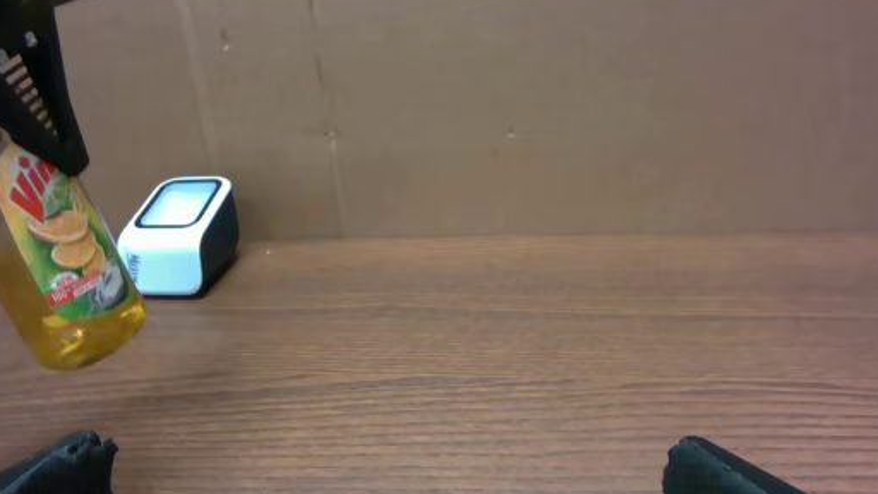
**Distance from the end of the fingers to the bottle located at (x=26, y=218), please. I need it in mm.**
The bottle located at (x=26, y=218) is 240mm away.

